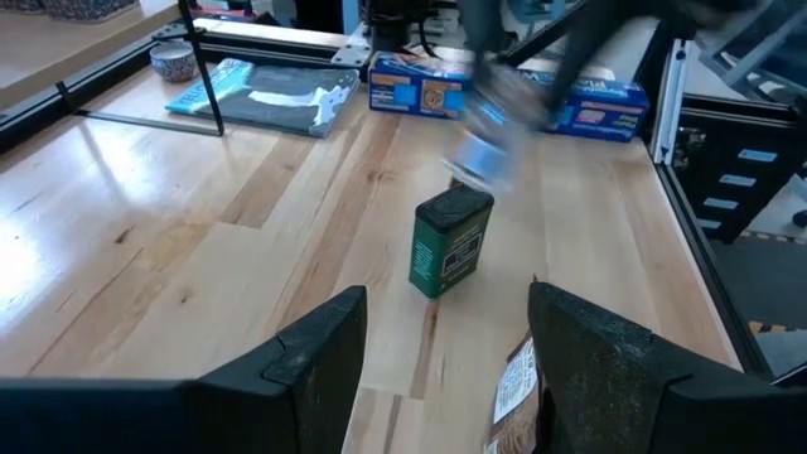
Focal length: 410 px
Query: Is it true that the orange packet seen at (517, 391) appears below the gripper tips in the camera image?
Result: yes
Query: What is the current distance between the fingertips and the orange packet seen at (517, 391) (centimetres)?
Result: 12.0
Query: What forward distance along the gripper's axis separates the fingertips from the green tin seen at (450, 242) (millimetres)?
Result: 178
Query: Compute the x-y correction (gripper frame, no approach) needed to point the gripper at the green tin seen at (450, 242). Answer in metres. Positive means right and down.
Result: (+0.021, +0.054)
